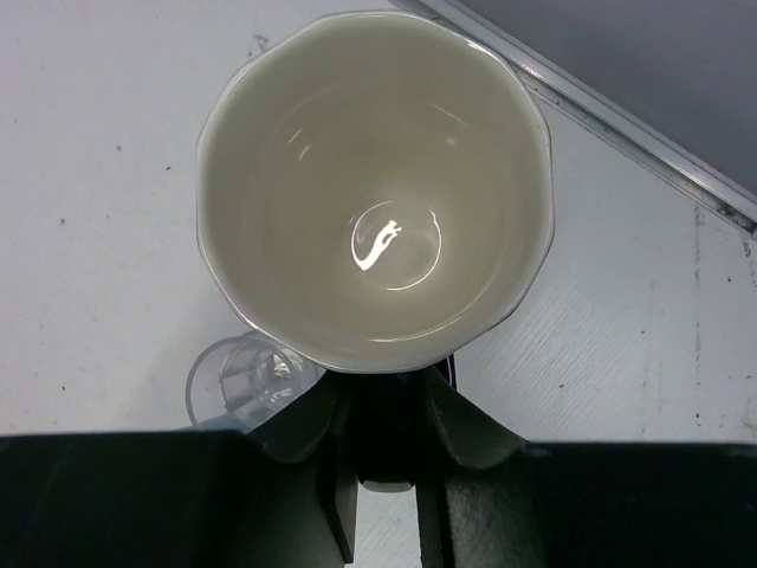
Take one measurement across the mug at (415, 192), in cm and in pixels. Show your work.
True size ≈ 8.0 cm
Endpoints: (198, 192), (551, 192)
Size in the image = 551 - 198 = 353 px
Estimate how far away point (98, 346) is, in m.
0.366
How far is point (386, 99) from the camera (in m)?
0.120
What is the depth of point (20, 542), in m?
0.030
